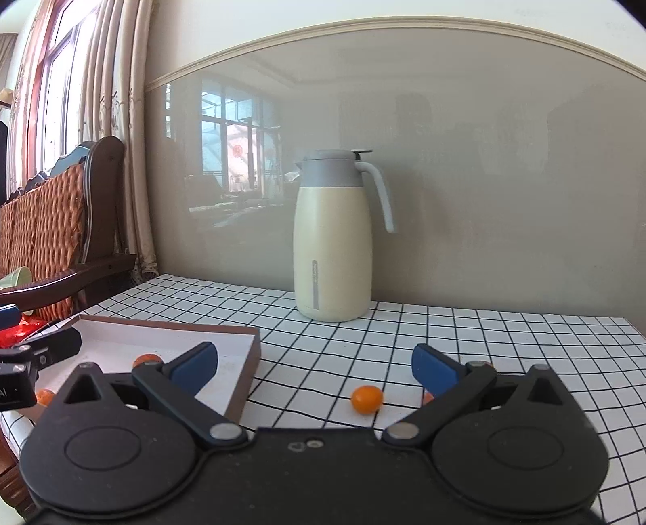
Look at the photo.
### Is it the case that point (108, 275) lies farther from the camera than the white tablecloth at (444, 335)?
yes

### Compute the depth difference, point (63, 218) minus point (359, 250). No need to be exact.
About 17 centimeters further away.

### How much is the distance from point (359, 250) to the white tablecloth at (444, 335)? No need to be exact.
Roughly 19 centimeters.

